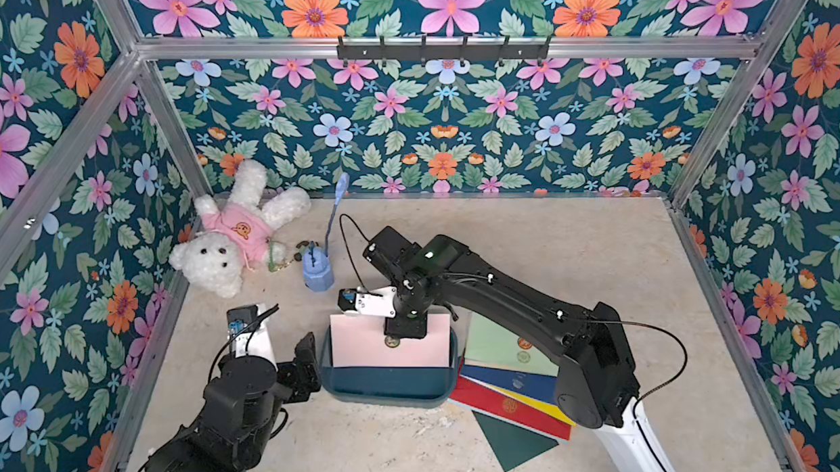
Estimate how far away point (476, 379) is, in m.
0.916
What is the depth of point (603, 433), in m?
0.590
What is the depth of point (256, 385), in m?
0.513
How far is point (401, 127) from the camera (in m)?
1.114
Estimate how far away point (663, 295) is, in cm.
104.8
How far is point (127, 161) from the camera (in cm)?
96.7
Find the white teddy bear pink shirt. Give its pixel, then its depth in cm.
(235, 237), 104.2 cm
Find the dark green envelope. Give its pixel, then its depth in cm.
(511, 445), 85.6 cm
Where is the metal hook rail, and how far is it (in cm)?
(463, 51), 93.2 cm
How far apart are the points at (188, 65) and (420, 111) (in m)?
0.478
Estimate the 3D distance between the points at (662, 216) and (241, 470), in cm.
107.3
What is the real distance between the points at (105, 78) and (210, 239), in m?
0.340
